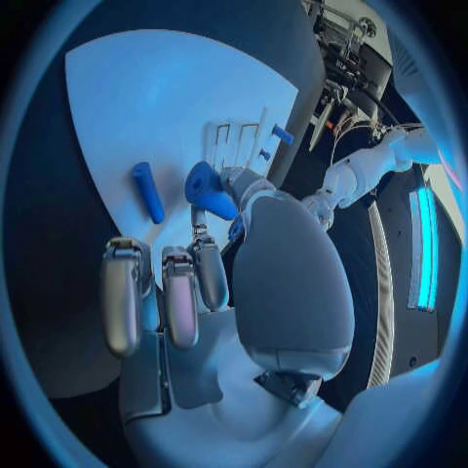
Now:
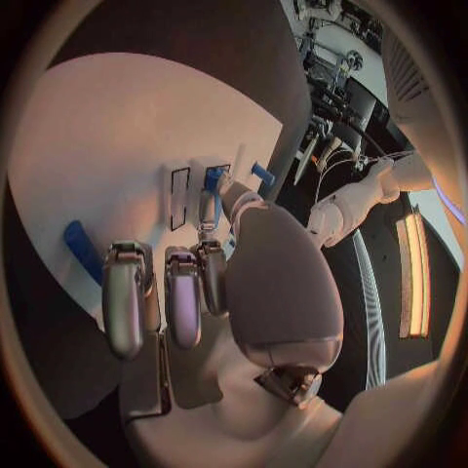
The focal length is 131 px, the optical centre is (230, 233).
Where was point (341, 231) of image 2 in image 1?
[355, 193]
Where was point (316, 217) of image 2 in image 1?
[331, 178]
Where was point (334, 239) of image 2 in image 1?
[348, 200]
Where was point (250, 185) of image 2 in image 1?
[269, 148]
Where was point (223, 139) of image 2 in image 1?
[250, 103]
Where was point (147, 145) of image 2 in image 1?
[198, 106]
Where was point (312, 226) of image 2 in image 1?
[327, 186]
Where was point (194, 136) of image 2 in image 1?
[230, 100]
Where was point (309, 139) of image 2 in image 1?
[324, 104]
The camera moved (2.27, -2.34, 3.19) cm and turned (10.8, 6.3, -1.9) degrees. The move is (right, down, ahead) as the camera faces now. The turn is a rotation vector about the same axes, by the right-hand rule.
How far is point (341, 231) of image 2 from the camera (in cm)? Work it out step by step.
Match in image 1: (355, 193)
Lens distortion: too large to triangulate
Depth by eye ~ 30.6 cm
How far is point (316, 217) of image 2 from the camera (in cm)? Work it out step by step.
Match in image 1: (331, 178)
Lens distortion: too large to triangulate
Depth by eye ~ 33.1 cm
